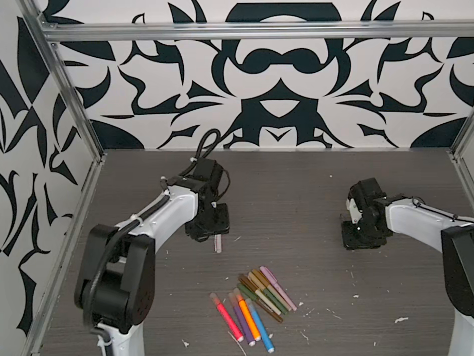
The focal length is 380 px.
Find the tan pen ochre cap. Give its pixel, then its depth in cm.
(254, 270), 95.5 cm
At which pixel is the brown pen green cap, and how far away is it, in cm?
(250, 295), 91.5 cm
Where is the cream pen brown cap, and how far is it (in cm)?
(242, 278), 94.3 cm
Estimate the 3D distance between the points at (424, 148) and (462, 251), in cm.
80.2
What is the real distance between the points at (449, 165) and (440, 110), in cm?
18.4
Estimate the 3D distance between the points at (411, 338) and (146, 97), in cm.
94.7
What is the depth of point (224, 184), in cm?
83.9
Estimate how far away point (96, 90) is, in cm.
110.3
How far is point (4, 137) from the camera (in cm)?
83.9
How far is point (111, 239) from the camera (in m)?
0.554
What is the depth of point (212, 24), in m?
0.962
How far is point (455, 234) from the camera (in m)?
0.546
